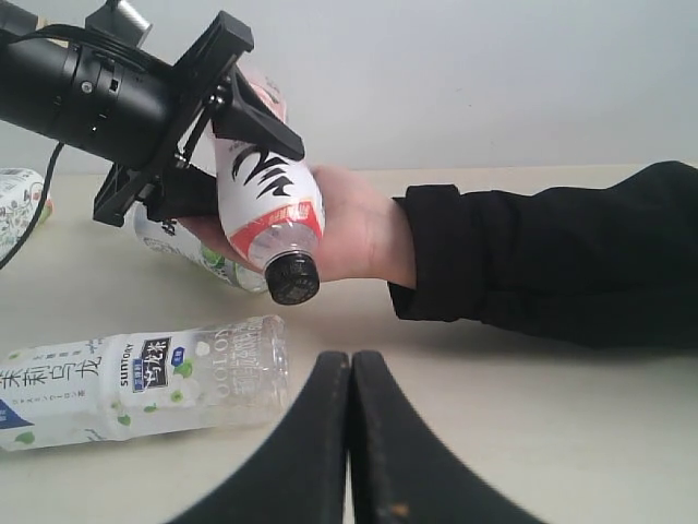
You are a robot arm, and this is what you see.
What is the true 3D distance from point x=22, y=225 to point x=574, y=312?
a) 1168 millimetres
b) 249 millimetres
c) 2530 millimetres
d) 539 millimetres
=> d
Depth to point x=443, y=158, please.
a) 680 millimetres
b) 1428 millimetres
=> a
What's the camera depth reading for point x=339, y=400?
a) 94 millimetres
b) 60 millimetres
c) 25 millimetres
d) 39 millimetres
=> a
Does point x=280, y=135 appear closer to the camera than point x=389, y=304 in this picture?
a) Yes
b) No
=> a
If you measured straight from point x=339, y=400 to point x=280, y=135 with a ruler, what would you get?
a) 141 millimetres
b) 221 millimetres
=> b
